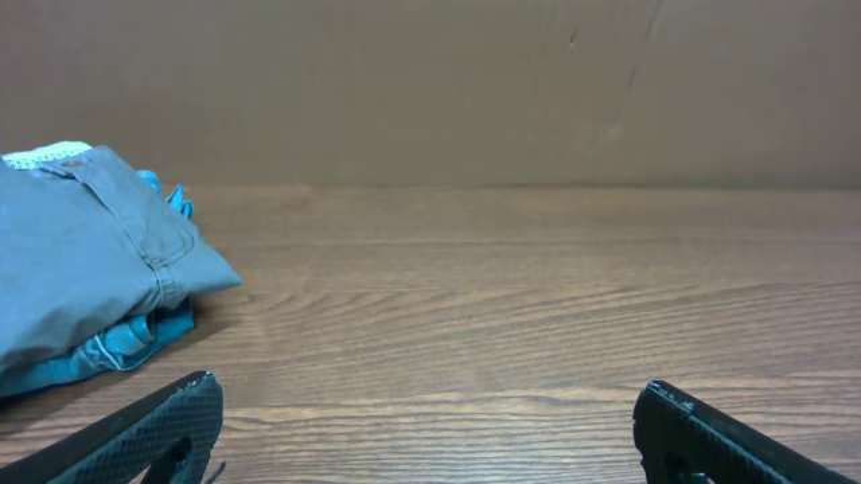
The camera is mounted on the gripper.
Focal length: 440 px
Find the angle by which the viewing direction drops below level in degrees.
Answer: about 30 deg
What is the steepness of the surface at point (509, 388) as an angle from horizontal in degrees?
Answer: about 0 deg
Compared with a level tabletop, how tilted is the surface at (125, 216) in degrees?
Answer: about 15 deg
